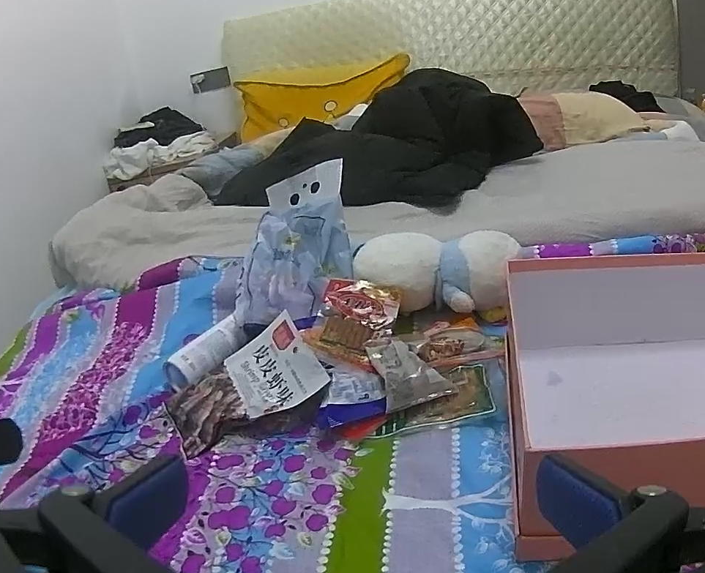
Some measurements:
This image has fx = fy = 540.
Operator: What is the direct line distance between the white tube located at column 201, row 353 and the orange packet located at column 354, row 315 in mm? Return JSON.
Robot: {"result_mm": 190}
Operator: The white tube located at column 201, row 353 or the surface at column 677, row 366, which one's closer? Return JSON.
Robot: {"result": "surface at column 677, row 366"}
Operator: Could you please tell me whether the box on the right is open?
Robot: Yes, it is open.
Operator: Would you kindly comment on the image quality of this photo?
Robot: The photo is evenly lit but somewhat soft and grainy, with fine details smudged.
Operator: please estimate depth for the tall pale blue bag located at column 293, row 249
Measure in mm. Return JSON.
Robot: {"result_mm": 738}
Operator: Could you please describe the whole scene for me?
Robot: A pile of packaged snacks, a white cylindrical container and a pale blue bag sit on a colourful patterned cloth, next to a white plush toy and a pink box. Behind them is a bed with grey bedding, a black garment or cover, a yellow pillow and a quilted cream headboard. Dark gripper parts show at the lower corners.
